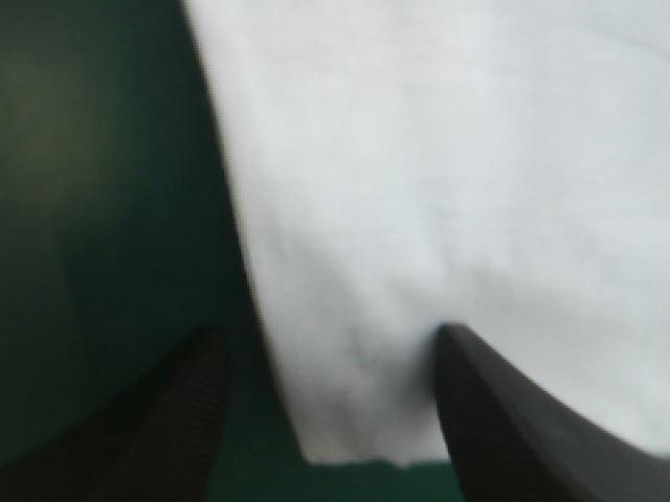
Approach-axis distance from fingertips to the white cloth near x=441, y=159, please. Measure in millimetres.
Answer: 6 millimetres.
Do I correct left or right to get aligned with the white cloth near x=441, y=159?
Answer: Right.
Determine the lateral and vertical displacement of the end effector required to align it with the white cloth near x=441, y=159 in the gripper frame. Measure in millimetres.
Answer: Right by 22 millimetres, then up by 46 millimetres.
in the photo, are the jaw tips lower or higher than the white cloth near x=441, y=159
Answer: Lower.
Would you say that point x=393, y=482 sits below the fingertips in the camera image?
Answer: Yes.
